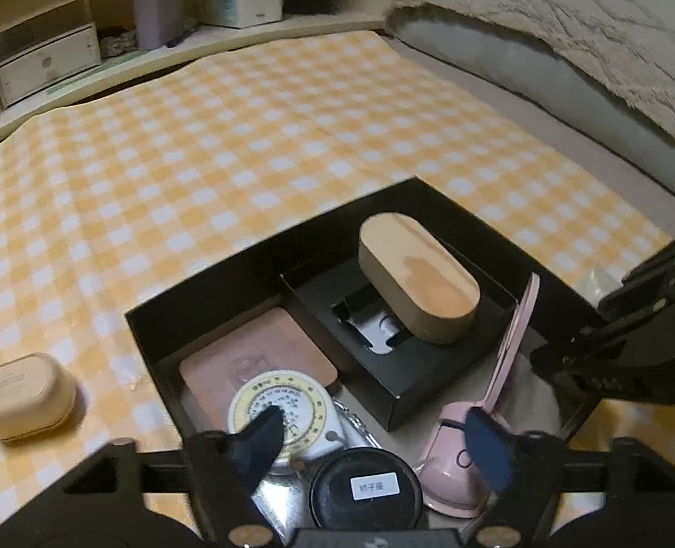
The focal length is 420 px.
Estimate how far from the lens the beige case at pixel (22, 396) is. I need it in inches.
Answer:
7.0 in
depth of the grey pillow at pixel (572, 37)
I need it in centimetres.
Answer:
43.7 cm
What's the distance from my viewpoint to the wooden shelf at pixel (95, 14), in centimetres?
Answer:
52.0 cm
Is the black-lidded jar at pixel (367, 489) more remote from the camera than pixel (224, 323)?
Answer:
No
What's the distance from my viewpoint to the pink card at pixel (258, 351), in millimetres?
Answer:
231 mm
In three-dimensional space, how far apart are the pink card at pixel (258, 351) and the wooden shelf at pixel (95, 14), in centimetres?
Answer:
67.7 cm
